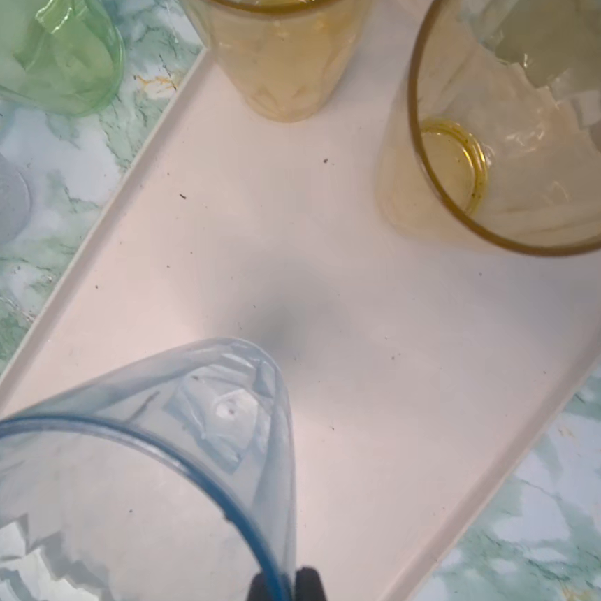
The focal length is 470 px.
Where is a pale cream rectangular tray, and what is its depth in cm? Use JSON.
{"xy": [437, 349], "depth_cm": 27.4}
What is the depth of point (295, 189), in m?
0.268
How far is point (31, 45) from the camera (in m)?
0.183
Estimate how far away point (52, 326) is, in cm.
28.0
